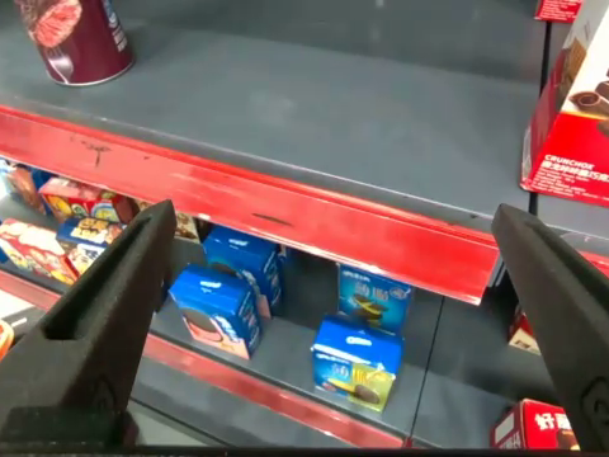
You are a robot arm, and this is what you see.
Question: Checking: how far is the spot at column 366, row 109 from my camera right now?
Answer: 28.2 cm.

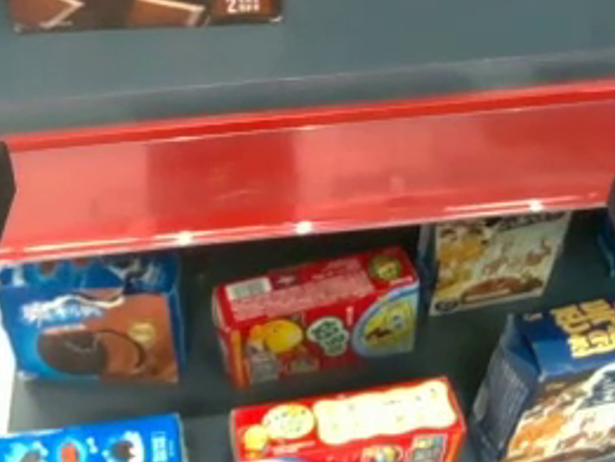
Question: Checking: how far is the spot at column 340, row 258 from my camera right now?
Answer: 56.3 cm.

